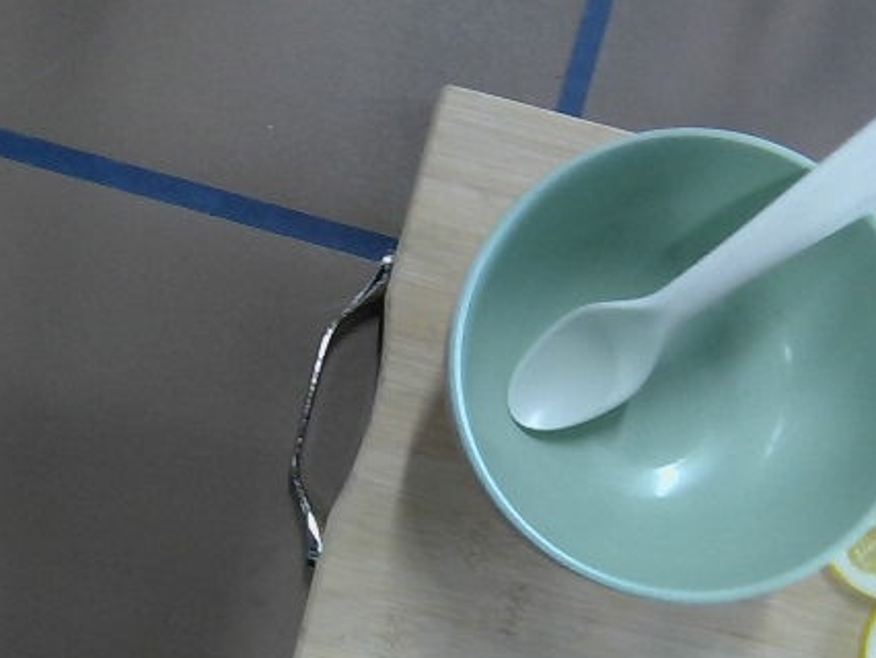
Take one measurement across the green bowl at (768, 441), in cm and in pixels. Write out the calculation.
Real size ~ 13.5 cm
Edges: (508, 213), (870, 521)
Size in the image = sqrt((870 - 508)**2 + (521 - 213)**2) = 475 px
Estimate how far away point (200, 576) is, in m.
0.344
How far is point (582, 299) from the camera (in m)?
0.317
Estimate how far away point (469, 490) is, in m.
0.338
